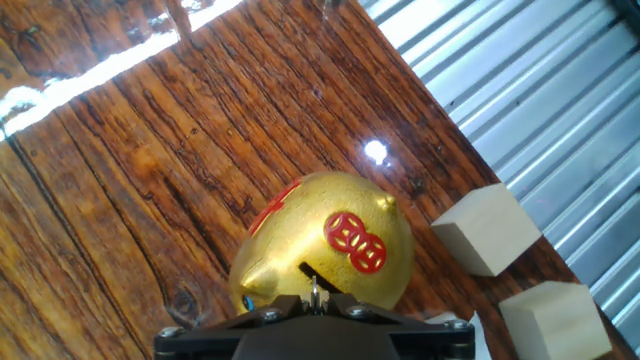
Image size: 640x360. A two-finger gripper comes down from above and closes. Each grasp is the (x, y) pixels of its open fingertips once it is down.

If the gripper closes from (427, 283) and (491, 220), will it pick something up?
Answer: No

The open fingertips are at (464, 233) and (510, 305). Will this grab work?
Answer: No

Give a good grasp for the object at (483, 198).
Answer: [[453, 191], [504, 273]]

